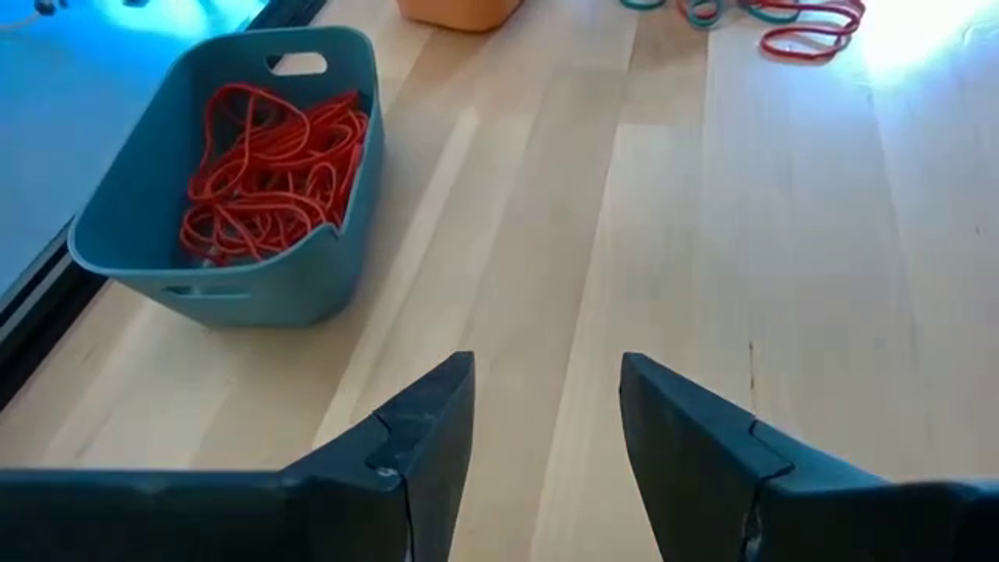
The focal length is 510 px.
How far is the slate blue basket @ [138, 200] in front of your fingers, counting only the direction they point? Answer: Around 0.127 meters to go.
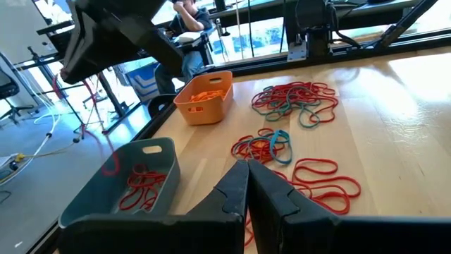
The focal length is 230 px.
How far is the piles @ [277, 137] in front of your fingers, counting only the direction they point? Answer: Around 0.254 meters to go.
